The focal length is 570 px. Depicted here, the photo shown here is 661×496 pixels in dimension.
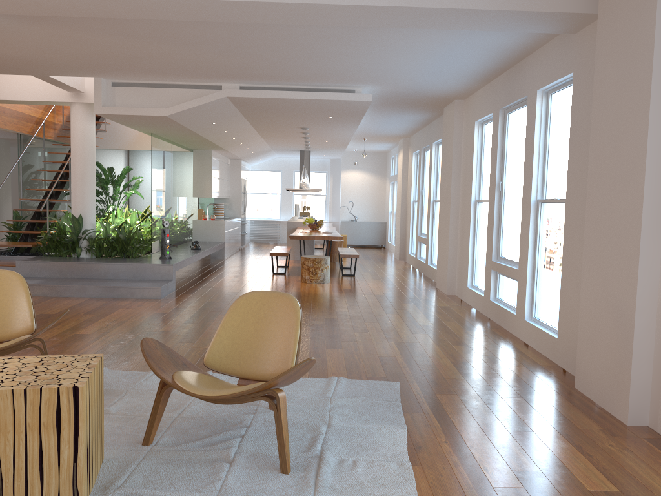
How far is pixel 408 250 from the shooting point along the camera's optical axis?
484 inches

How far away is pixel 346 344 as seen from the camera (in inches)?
201

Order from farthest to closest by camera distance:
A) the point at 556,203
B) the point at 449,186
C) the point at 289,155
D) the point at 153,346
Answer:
the point at 289,155, the point at 449,186, the point at 556,203, the point at 153,346

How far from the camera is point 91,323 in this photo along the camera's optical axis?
224 inches

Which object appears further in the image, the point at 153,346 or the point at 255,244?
the point at 255,244

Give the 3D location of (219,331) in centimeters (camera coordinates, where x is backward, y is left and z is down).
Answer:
(-325, 63, 48)

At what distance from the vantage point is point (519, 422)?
3.37 metres

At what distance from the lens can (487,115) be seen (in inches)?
267

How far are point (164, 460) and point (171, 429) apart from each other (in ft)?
1.20

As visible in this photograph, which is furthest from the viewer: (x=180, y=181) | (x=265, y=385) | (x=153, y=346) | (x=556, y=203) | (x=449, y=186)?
(x=180, y=181)

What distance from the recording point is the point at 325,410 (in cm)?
346

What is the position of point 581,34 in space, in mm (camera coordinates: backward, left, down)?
(-4363, -1916, -1626)

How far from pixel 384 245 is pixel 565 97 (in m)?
11.8

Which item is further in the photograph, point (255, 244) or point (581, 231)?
point (255, 244)

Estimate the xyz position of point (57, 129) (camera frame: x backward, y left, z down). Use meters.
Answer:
(-10.80, 5.15, -2.24)

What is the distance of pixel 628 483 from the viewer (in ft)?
8.74

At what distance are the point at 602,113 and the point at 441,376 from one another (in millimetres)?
2128

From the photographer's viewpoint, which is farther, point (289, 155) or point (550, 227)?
point (289, 155)

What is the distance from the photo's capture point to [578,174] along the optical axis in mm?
4369

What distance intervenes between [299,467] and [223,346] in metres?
0.83

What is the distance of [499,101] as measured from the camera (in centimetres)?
630

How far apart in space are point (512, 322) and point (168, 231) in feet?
16.5

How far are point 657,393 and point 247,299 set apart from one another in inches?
95.6
